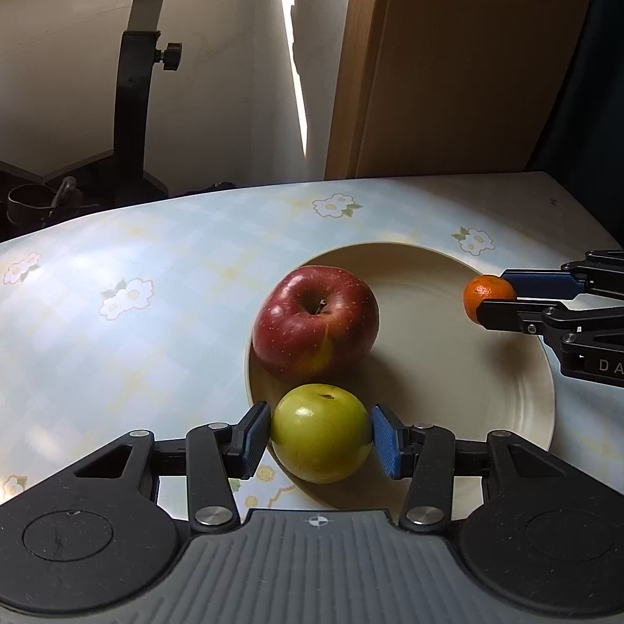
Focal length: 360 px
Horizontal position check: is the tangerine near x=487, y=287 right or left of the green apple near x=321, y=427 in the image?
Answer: Right.
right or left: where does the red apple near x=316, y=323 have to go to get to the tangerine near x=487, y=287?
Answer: Right.
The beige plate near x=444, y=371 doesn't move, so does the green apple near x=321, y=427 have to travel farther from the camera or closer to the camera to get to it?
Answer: Farther.
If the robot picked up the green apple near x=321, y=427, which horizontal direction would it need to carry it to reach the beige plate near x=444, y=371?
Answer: Right.
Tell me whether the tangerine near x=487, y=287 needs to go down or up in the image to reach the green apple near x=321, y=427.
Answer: Down.
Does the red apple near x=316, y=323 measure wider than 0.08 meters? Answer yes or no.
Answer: No.
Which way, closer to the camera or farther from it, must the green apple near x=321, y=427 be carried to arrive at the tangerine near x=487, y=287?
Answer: Farther.
